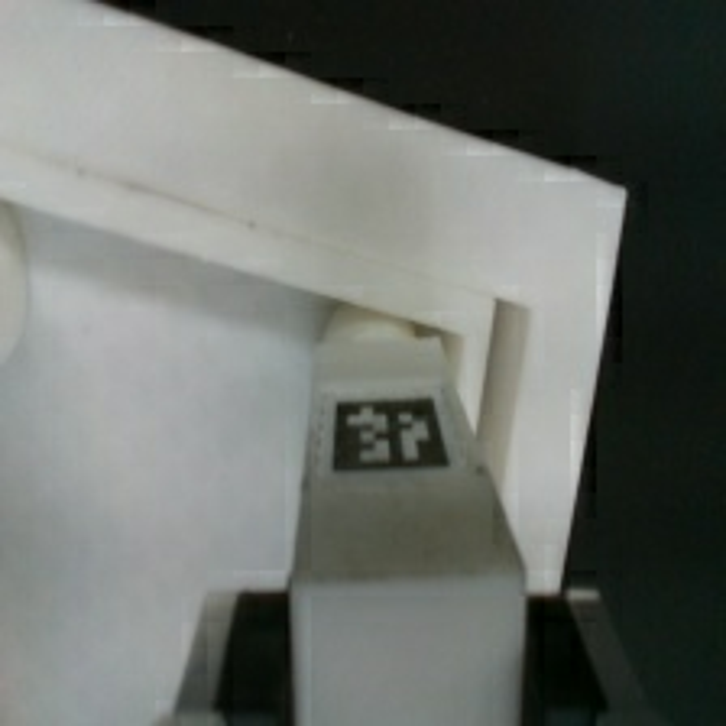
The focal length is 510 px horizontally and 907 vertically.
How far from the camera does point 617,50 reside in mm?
147

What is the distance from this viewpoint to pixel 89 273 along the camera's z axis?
14.6 cm

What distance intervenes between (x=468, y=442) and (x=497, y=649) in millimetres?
23

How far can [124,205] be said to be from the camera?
118mm

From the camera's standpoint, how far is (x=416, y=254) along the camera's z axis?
0.12m

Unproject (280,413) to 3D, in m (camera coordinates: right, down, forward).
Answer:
(-0.027, 0.010, 0.156)

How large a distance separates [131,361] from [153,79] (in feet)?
0.18

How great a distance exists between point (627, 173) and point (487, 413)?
6.3 cm

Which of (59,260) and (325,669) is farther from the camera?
(59,260)

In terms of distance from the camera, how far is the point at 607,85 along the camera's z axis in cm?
14.8

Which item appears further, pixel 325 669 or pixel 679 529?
pixel 679 529

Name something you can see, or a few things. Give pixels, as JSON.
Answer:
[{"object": "held leg", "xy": [397, 487]}]

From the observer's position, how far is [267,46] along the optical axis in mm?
140

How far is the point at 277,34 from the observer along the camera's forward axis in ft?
0.46

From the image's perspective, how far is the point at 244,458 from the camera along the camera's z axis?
158mm

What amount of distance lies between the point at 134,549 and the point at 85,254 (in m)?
0.05

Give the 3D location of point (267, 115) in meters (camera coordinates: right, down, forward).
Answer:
(-0.023, -0.031, 0.117)
